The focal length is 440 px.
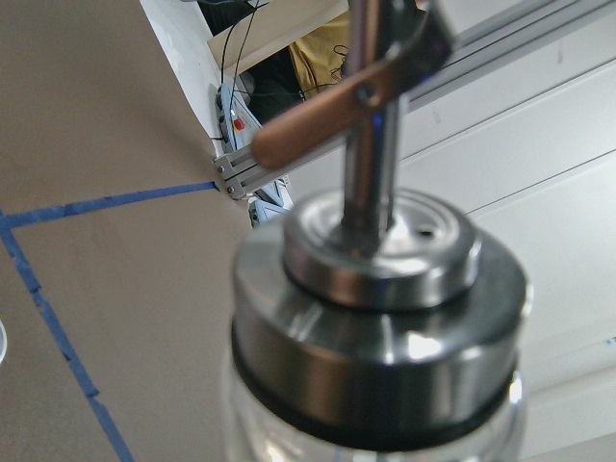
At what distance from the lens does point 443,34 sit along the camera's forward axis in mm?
133

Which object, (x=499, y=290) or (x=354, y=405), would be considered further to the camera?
(x=499, y=290)

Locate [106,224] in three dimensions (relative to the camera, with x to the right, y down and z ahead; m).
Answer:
(-0.175, -0.004, 0.384)

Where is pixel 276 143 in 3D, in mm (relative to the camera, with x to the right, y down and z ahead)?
(-11, -28, 148)

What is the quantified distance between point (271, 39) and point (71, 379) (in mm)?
1122

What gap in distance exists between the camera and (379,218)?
156 mm

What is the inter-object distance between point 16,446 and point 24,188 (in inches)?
6.86

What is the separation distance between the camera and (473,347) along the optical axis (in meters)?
0.14

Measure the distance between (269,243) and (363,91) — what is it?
0.228 ft

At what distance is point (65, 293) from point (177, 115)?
14.16 inches

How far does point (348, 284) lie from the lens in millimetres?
140

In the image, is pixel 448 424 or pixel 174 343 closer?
pixel 448 424

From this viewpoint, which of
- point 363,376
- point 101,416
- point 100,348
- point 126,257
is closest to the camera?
point 363,376

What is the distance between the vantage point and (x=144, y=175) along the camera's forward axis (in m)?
0.47

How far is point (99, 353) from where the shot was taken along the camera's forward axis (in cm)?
31.9

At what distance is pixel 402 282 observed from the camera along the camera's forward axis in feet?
0.45

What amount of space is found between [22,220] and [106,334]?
10.0cm

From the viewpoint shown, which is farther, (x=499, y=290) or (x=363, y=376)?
(x=499, y=290)

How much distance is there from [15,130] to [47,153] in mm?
28

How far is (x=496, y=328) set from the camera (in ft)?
0.48

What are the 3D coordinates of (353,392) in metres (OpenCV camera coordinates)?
(0.013, 0.048, 0.132)

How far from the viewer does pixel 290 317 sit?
0.14 metres

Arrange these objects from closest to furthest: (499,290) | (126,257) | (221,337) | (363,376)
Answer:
(363,376) → (499,290) → (126,257) → (221,337)
